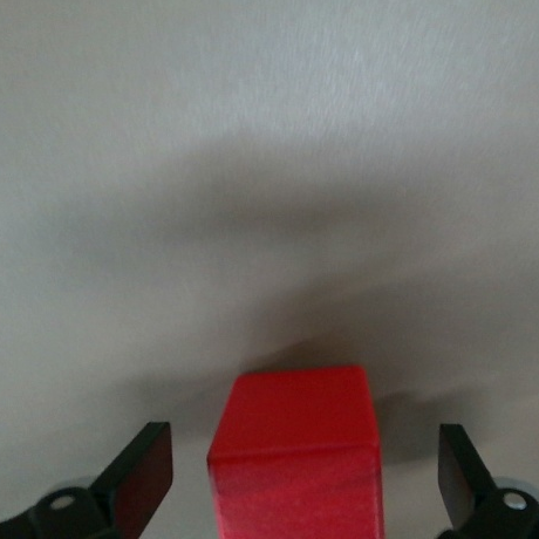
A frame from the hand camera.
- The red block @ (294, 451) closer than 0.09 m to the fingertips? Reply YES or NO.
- YES.
